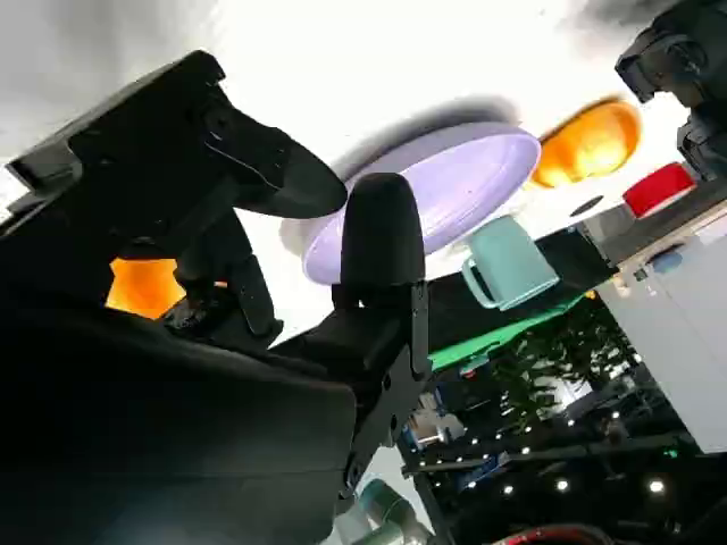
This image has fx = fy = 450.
Operator: How far is point <471, 362> from me, looking through this camera? I need it in cm.
Robot: 148
Operator: Estimate depth: the plate at <456, 181>. I need it in cm.
Robot: 36
Operator: How much farther off is point <479, 417> than point <359, 149>? I need it in cm.
Robot: 381
Operator: When you look at this picture and think about how far things are from the camera, which would you say is nearer, point <684, 307> or point <608, 523>?
Robot: point <684, 307>
